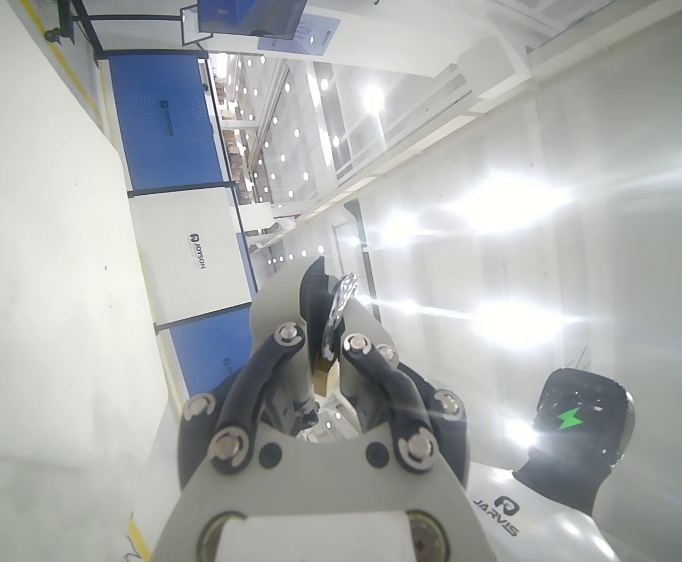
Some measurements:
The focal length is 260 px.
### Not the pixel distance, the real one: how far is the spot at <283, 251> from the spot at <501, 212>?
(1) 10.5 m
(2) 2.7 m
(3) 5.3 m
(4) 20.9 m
(3) 5.3 m

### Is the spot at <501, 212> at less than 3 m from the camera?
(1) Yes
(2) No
(2) No

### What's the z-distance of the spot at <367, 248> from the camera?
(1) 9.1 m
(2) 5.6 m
(2) 5.6 m

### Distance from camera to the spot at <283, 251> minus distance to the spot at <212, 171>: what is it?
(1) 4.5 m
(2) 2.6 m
(1) 4.5 m

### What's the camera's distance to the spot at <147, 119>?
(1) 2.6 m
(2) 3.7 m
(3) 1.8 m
(1) 2.6 m

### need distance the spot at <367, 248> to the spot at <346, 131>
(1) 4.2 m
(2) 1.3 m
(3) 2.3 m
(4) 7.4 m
(3) 2.3 m

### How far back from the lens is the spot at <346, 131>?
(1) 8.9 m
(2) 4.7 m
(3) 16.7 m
(2) 4.7 m

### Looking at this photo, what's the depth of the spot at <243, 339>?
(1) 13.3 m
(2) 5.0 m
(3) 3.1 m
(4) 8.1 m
(3) 3.1 m

